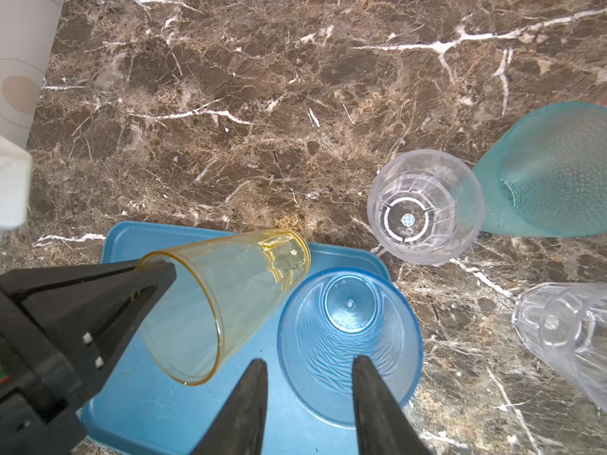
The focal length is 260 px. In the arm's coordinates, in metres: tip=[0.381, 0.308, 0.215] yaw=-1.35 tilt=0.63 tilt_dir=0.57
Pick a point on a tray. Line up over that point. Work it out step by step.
Tray: pixel (147, 416)
Where the gripper would land: (350, 296)
Error right in the image ≈ -0.259 m
Error up in the image ≈ -0.146 m
Image right, in the arm's axes = (cos(yaw), sin(yaw)) = (cos(-1.35), sin(-1.35)) = (0.219, -0.976)
Image up, in the arm's axes = (-sin(yaw), cos(yaw)) = (0.976, 0.219)
Move = error right * image right + error up * image up = -0.259 * (0.219, -0.976) + (-0.146) * (0.976, 0.219) = (-0.199, 0.221) m
New position = tip + move = (0.381, 0.308) + (-0.199, 0.221) = (0.182, 0.529) m
Length of the move = sqrt((-0.199)^2 + 0.221^2) = 0.297 m
Lined up before moving (within 0.02 m)? 0.297 >= 0.02, so no
